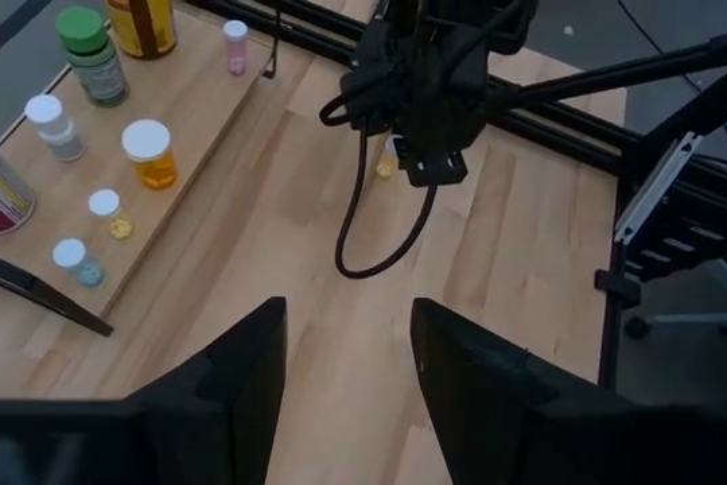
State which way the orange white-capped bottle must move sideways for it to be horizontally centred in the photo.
Right

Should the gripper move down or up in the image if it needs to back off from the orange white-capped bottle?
Down

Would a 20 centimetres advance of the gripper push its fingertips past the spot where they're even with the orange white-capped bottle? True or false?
False

